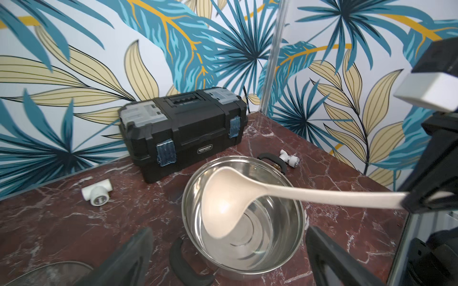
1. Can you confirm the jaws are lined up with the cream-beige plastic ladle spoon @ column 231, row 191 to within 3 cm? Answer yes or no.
No.
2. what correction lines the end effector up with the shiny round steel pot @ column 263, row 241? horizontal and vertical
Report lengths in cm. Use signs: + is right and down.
(8.6, 29.9)
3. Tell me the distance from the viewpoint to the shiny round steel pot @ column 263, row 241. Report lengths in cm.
39.9
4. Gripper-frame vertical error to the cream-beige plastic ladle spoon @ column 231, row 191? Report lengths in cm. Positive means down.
7.2
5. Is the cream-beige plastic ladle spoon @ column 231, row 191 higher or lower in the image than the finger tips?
Higher.
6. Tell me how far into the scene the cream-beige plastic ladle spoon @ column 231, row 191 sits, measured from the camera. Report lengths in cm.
22.7
